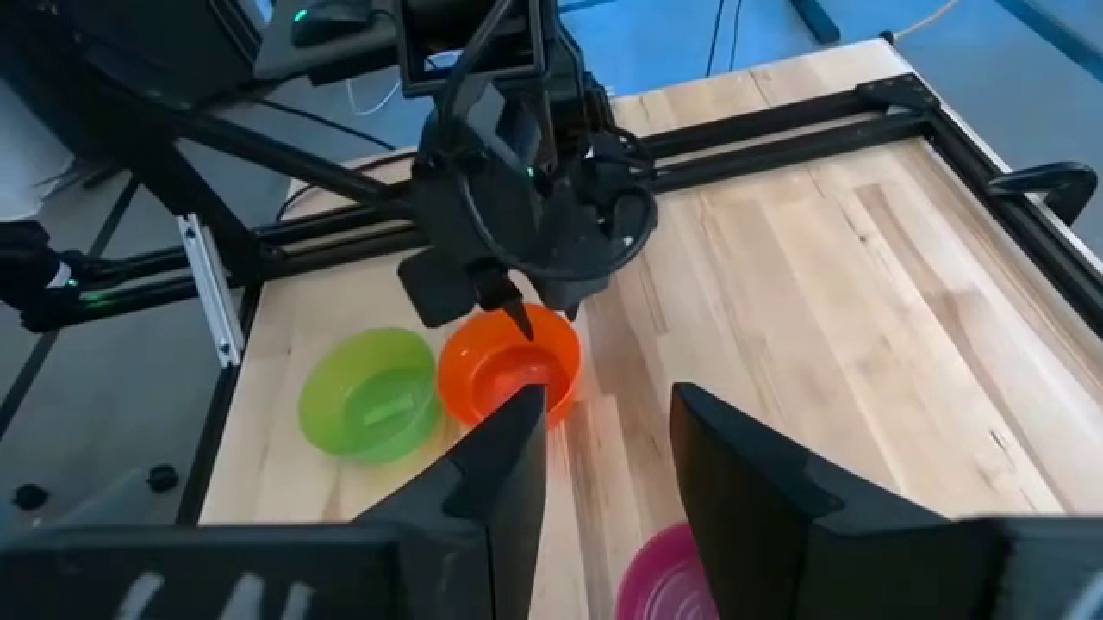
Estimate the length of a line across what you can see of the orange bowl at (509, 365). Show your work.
Real size ≈ 11.7 cm
Edges: (438, 365), (579, 365)
Size in the image = 579 - 438 = 141 px
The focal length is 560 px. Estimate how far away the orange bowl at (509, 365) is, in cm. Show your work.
Distance = focal length * real size / size in the image = 560 * 11.7 / 141 = 46.5 cm
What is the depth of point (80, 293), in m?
0.640
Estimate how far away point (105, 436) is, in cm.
165.9
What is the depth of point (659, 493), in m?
0.404
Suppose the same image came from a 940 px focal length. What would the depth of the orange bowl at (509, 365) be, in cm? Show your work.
Distance = focal length * real size / size in the image = 940 * 11.7 / 141 = 78.0 cm
